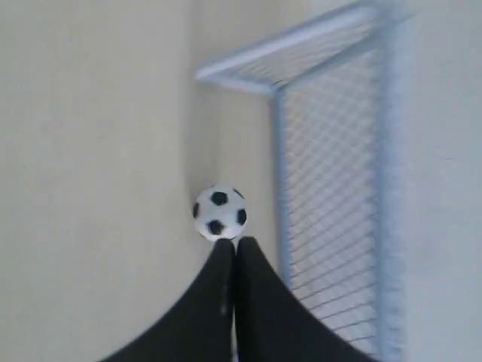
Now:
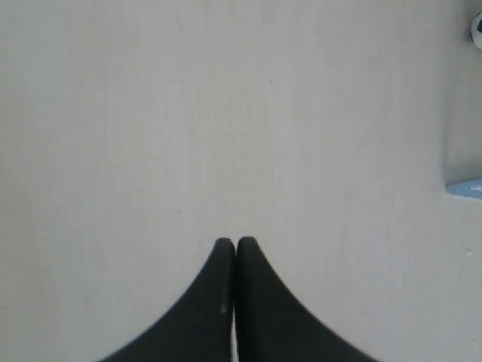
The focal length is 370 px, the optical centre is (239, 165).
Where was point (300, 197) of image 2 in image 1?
out of view
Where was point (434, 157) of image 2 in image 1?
hidden
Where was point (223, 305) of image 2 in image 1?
on the gripper
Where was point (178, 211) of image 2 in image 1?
out of view
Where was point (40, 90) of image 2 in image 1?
out of view
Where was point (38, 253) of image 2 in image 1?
out of view
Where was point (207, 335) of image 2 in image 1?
on the gripper
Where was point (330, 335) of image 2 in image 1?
on the gripper
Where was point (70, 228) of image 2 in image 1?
out of view
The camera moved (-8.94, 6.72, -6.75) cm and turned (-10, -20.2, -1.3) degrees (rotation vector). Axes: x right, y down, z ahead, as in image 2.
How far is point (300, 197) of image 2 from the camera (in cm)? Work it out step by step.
In image 1: out of view, so can't triangulate
Depth ≈ 25.0 cm
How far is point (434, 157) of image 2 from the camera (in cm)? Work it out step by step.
In image 1: hidden, so can't triangulate
Depth ≈ 30.0 cm
